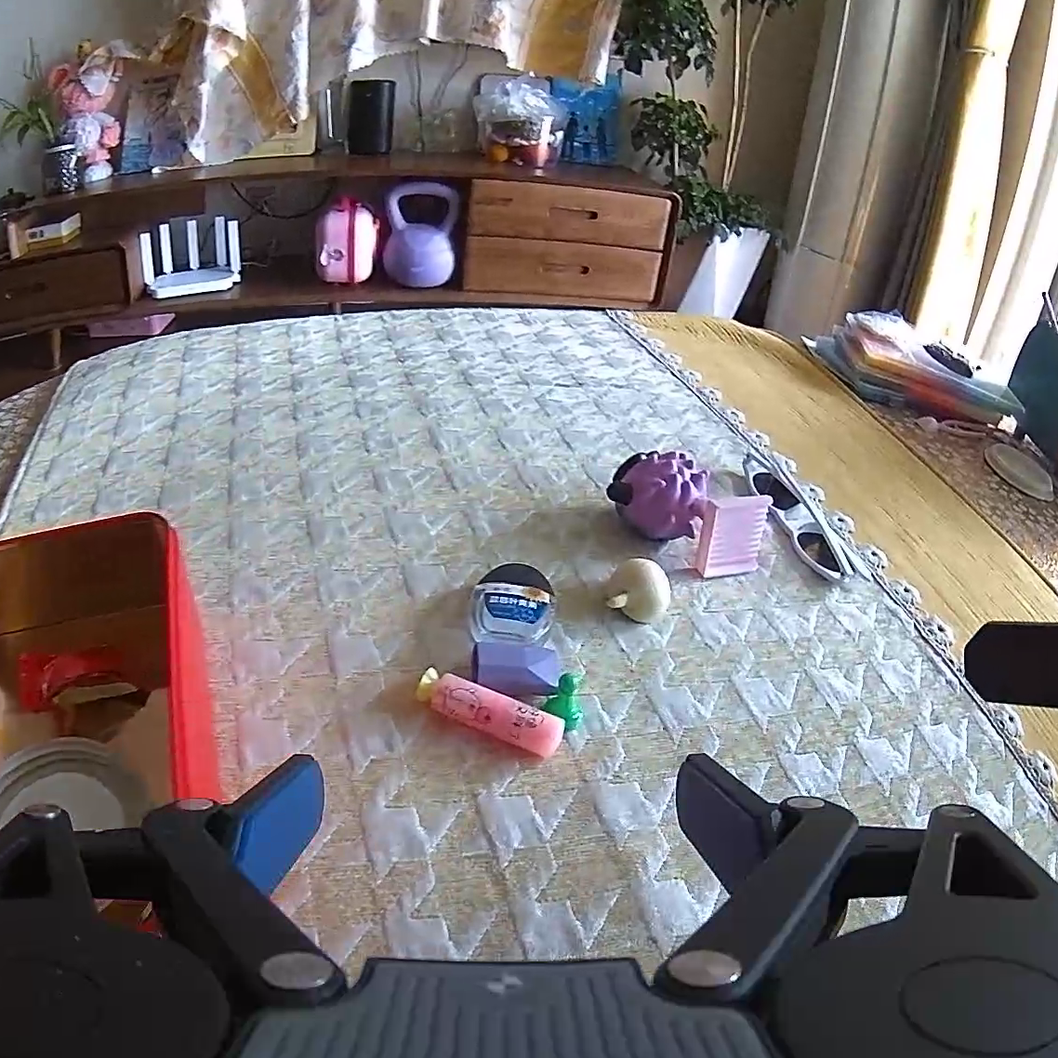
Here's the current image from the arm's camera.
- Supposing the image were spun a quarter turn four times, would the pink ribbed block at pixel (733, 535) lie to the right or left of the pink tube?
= right
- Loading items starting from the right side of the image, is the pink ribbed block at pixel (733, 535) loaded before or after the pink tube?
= before
